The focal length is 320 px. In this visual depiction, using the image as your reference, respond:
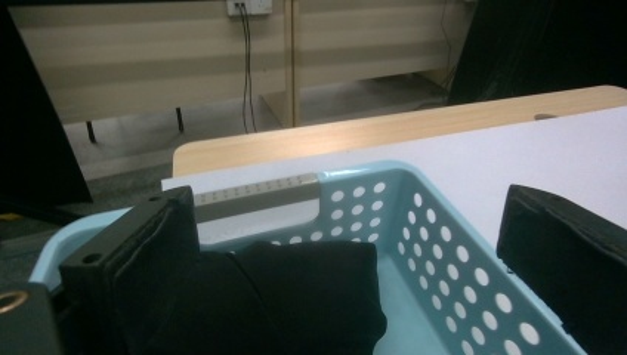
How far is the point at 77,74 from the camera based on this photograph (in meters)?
1.145

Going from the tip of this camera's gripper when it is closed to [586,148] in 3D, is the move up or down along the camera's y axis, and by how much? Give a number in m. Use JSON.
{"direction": "up", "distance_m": 0.043}

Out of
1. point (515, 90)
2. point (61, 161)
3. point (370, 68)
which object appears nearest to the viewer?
point (61, 161)

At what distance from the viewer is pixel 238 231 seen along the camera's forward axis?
20.7 cm

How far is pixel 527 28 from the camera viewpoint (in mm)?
1246

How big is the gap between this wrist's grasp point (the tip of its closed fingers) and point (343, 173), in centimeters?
8.9

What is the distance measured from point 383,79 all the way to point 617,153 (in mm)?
1893

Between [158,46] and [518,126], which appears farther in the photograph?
[158,46]

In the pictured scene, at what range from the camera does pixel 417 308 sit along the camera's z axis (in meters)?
0.220

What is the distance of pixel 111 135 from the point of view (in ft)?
5.067

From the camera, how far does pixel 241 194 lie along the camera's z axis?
7.39 inches

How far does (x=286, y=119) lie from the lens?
160.9cm

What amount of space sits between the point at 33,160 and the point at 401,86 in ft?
6.243

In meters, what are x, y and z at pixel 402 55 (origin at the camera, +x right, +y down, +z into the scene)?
(0.449, -0.616, 1.611)

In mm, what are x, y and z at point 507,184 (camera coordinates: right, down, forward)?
(203, 7, 333)

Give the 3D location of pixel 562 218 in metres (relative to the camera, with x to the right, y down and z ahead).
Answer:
(0.054, 0.009, 0.069)

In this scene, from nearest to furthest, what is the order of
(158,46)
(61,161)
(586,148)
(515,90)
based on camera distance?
(586,148)
(61,161)
(158,46)
(515,90)

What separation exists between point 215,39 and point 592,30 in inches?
54.06

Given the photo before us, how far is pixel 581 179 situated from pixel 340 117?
4.791 feet

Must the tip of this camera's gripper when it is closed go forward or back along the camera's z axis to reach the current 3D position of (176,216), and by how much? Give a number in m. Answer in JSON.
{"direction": "back", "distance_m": 0.034}

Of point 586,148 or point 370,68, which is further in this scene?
point 370,68

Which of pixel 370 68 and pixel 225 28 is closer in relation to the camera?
pixel 225 28

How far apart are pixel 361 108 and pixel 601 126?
4.783 ft

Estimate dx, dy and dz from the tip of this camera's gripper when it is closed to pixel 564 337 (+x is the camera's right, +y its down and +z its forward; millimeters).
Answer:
(86, 53, 8)

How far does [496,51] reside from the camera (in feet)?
4.461

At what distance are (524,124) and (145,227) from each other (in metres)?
0.492

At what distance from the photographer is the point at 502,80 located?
1.410 m
